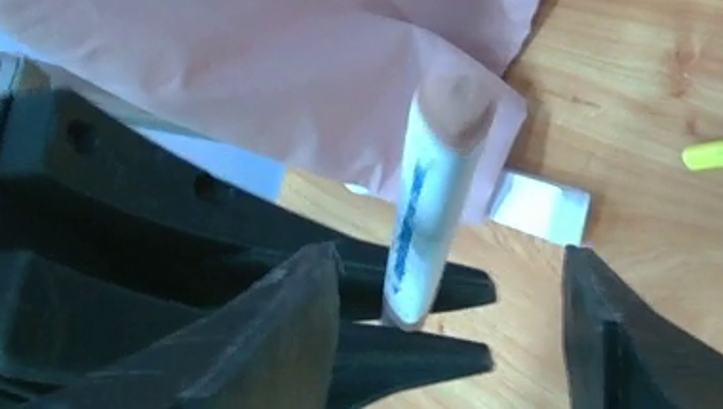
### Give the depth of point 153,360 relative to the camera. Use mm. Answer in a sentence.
The distance between the lens and point 153,360 is 98mm.

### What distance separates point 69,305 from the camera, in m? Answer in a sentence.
The range from the camera to point 69,305 is 0.164m.

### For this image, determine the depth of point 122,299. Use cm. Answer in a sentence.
The range from the camera to point 122,299 is 17.4cm.

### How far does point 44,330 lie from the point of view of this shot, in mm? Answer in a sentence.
In camera coordinates, point 44,330 has a depth of 159mm.

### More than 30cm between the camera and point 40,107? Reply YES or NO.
NO.

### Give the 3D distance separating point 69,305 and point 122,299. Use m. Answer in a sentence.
The actual distance between point 69,305 and point 122,299 is close to 0.012m.

